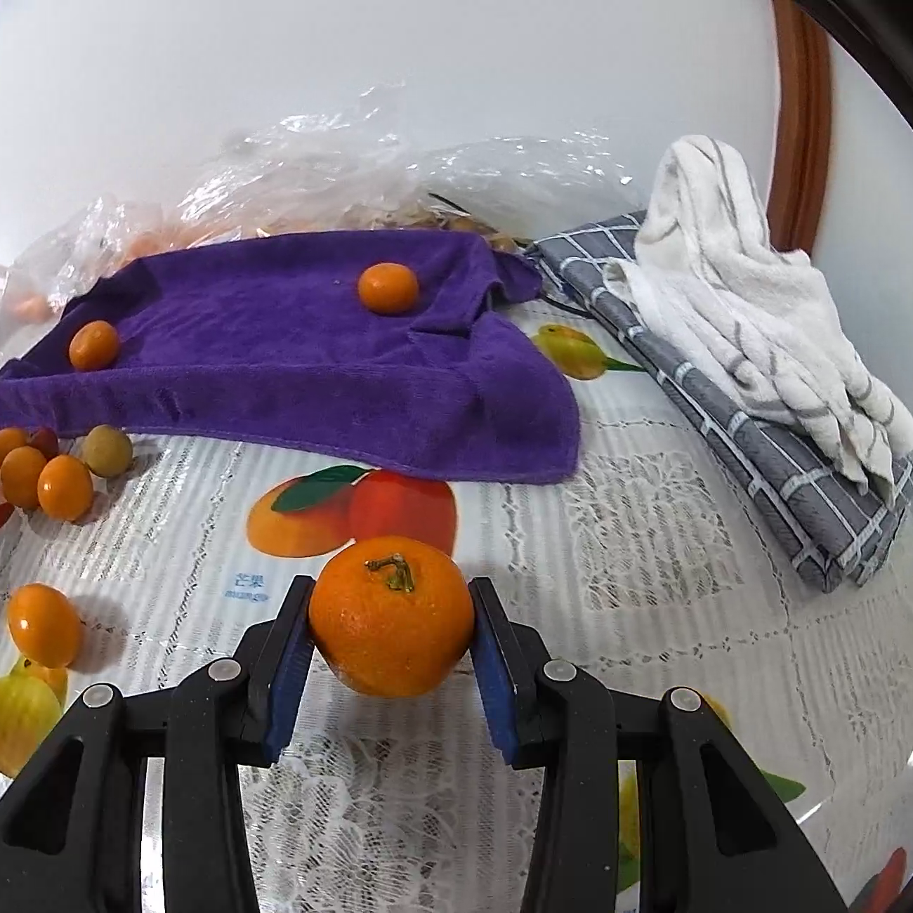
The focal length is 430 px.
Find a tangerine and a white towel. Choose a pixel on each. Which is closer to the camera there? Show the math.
Tangerine: pixel (389, 603), depth: about 9.1 cm
White towel: pixel (748, 312), depth: about 16.3 cm
Compare the depths: 9.1 < 16.3
Closer: tangerine
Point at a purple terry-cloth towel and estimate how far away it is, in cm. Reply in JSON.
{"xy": [256, 340], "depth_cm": 25.6}
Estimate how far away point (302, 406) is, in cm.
18.2
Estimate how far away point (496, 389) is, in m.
0.163
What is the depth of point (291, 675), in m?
0.078
